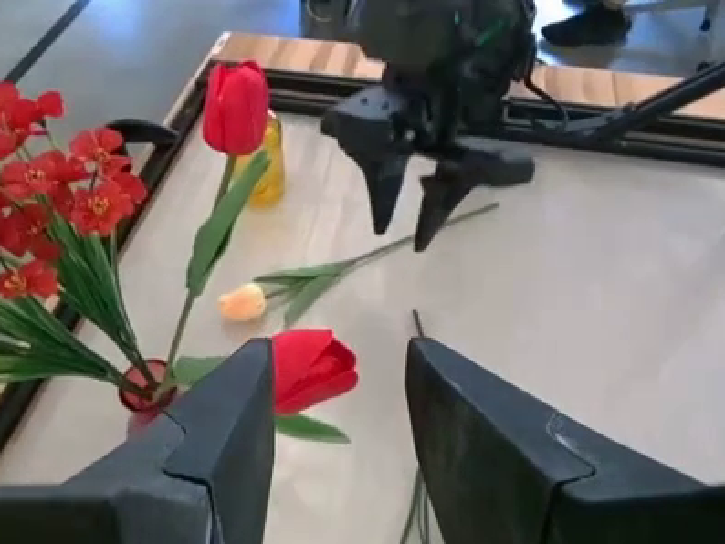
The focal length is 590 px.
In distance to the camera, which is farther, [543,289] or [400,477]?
[543,289]

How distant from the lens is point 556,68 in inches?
34.80

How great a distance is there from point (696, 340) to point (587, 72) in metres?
0.446

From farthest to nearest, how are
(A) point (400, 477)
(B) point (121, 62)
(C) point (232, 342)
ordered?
1. (B) point (121, 62)
2. (C) point (232, 342)
3. (A) point (400, 477)

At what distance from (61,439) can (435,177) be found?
1.267 ft

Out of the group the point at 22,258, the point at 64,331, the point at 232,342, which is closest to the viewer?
the point at 22,258

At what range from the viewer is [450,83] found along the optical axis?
43.2 cm

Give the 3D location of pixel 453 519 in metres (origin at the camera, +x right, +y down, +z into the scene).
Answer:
(0.013, 0.035, 0.087)

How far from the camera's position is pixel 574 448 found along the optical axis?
69 mm

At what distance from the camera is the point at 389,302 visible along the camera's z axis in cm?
60.3

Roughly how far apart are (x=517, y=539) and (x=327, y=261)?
22.35 inches

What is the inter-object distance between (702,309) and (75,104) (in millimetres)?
2163

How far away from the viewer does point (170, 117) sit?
749mm

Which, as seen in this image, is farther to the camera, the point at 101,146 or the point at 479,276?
the point at 479,276

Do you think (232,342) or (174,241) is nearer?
(232,342)

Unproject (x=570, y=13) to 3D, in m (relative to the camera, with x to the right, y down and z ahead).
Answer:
(0.873, -1.098, 2.618)

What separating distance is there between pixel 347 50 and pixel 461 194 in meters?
0.518

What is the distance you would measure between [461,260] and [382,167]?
18.1 cm

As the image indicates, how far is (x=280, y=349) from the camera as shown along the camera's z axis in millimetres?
224

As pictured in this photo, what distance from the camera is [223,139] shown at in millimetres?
288

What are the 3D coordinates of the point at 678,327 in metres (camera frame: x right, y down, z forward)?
(0.299, 0.053, 0.607)

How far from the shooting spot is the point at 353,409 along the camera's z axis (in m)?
0.526

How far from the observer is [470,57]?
1.354 feet
